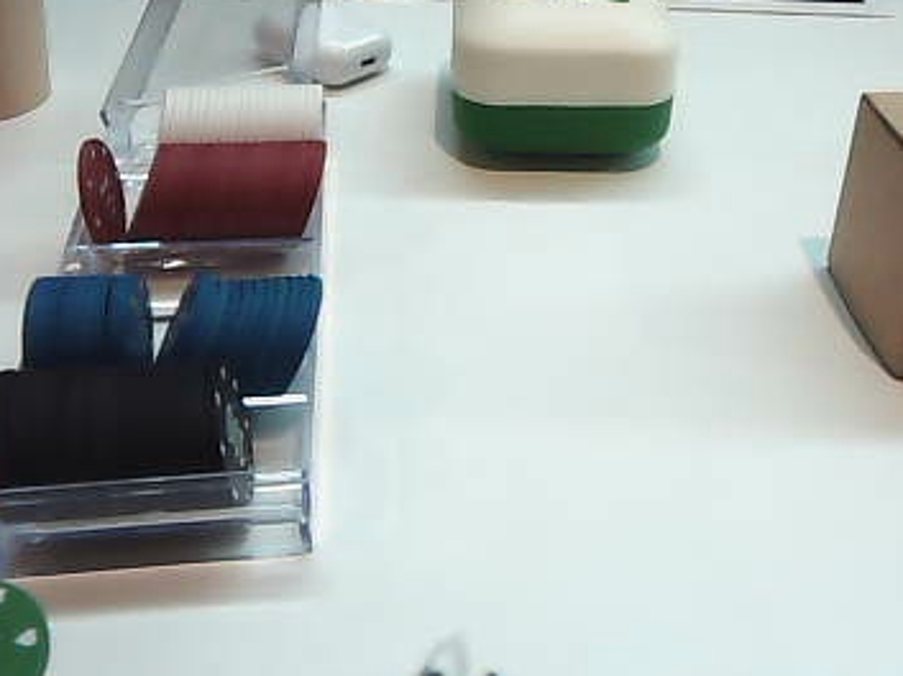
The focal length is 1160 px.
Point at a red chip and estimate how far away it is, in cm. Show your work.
Location: (95, 165)
Opposite edges: (95, 138), (106, 243)
Size in the image = sqrt((106 - 95)**2 + (243 - 138)**2) = 106 px
True size ~ 3.3 cm
Depth = focal length * true size / size in the image = 1160 * 3.3 / 106 = 36.1 cm
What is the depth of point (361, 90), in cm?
50.6
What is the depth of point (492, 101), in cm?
43.4
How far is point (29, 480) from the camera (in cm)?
26.6
